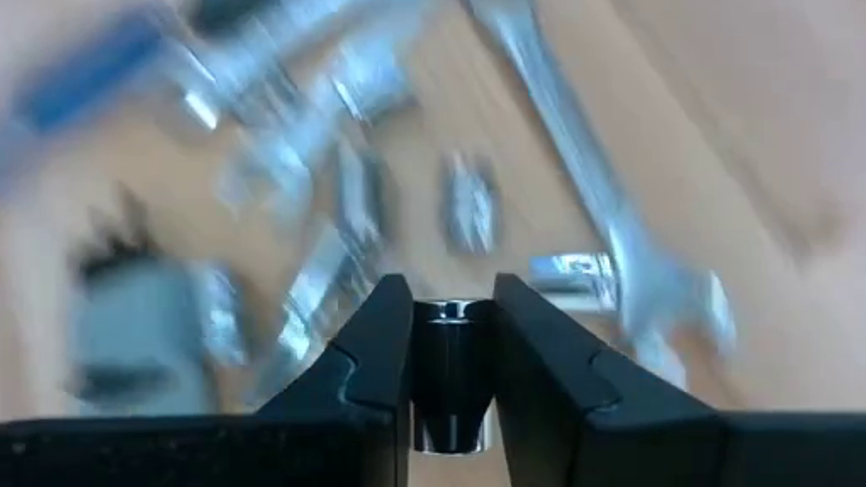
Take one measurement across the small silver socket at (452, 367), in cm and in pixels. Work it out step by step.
Physical span ~ 2.6 cm
Edge pixels: (451, 301), (454, 453)
Apparent span = sqrt((454 - 451)**2 + (453 - 301)**2) = 152 px
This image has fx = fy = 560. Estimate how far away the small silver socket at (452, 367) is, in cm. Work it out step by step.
Depth = focal length * physical span / apparent span = 560 * 2.6 / 152 = 9.6 cm
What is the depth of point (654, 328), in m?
0.148
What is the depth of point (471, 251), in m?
0.164
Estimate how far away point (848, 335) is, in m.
0.141
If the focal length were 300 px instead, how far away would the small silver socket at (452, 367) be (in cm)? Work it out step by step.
Depth = focal length * physical span / apparent span = 300 * 2.6 / 152 = 5.1 cm
